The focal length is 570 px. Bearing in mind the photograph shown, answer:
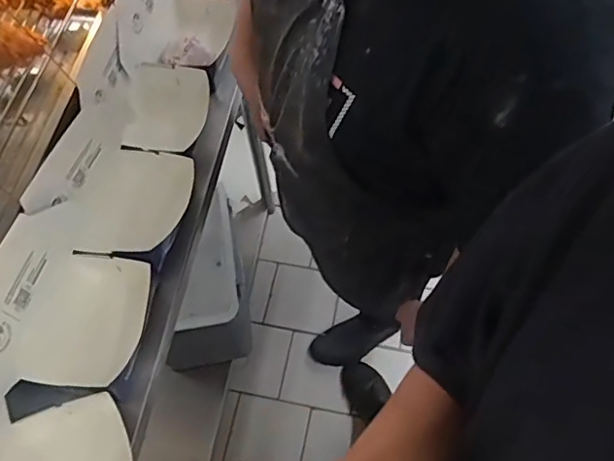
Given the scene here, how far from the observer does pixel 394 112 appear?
0.487 m

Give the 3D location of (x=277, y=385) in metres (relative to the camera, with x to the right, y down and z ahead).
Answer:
(-0.078, 0.410, 1.501)

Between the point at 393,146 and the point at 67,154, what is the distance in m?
0.470

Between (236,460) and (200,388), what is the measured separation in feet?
0.666

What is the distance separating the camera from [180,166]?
84.5cm

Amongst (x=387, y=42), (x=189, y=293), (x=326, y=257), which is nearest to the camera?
(x=387, y=42)

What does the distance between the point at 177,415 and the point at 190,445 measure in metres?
0.096

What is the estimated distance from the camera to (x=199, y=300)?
143.0 centimetres

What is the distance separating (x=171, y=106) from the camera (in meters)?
0.937

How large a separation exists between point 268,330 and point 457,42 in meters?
1.243

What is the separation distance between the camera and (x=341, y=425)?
4.763ft

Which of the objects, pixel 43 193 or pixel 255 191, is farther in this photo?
pixel 255 191

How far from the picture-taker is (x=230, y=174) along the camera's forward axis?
1.541 m

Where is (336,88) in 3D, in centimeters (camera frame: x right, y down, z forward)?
(2.7, -12.8, 51.2)

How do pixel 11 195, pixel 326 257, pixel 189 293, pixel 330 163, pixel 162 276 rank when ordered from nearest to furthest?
pixel 330 163, pixel 11 195, pixel 162 276, pixel 326 257, pixel 189 293

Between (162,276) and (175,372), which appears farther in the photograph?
(175,372)

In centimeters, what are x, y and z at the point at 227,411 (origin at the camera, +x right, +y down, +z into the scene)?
(-21.2, 48.6, 152.1)

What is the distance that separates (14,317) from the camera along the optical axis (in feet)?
2.262

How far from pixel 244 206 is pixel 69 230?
0.835m

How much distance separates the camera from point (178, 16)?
3.359 feet

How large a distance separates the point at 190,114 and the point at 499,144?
0.593 m

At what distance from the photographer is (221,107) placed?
3.312ft

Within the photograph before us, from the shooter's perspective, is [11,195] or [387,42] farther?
[11,195]
